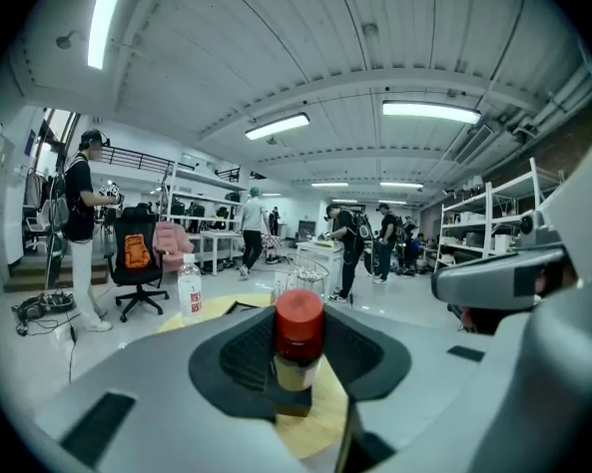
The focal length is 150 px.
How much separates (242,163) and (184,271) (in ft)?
13.771

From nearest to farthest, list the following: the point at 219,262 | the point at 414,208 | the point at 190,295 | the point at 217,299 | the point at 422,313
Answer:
the point at 190,295, the point at 217,299, the point at 422,313, the point at 219,262, the point at 414,208

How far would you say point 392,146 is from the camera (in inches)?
98.52

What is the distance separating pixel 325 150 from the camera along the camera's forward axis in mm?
3193

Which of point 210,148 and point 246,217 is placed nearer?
point 246,217

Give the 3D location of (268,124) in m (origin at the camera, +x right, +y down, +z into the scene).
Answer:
(-0.429, -1.688, 1.933)

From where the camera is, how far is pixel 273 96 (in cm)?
165.8

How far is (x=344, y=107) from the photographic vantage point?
1762 millimetres

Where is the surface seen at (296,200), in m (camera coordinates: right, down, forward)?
(-0.003, -1.235, 5.002)

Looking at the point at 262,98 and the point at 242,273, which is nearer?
the point at 262,98

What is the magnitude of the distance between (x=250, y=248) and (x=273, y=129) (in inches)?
79.99

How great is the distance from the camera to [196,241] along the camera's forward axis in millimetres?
2806

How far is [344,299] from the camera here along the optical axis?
212.2 cm

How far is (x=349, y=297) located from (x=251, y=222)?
204.5cm

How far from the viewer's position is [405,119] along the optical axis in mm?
1663

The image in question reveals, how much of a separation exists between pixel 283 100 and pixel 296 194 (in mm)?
3426

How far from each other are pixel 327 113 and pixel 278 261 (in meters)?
3.368

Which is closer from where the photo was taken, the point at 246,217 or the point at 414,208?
the point at 246,217

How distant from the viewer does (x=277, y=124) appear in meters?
1.882

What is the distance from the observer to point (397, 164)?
10.467 ft

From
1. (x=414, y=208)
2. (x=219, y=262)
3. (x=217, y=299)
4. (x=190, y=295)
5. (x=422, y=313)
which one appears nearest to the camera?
(x=190, y=295)

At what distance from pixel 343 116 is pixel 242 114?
165.2 cm

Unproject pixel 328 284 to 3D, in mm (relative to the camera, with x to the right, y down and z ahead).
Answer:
(434, 645, 1920)
